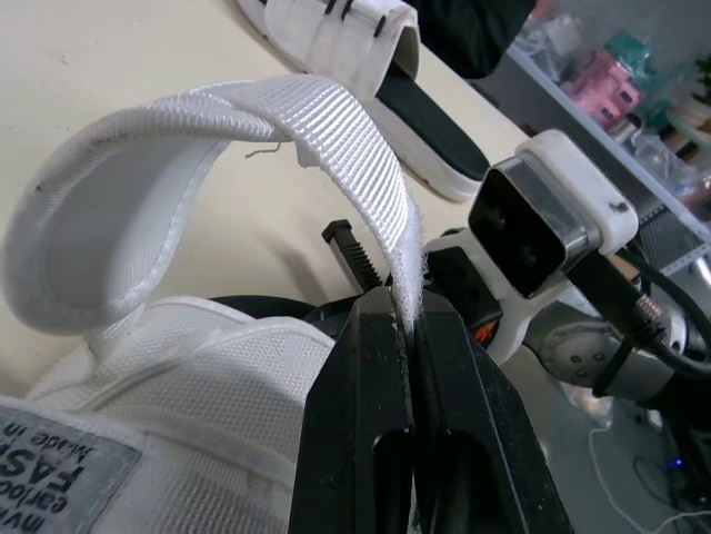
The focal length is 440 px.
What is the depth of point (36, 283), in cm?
8.2
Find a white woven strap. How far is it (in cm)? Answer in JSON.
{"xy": [347, 41], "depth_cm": 31.9}
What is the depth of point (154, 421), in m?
0.097
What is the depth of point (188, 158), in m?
0.092
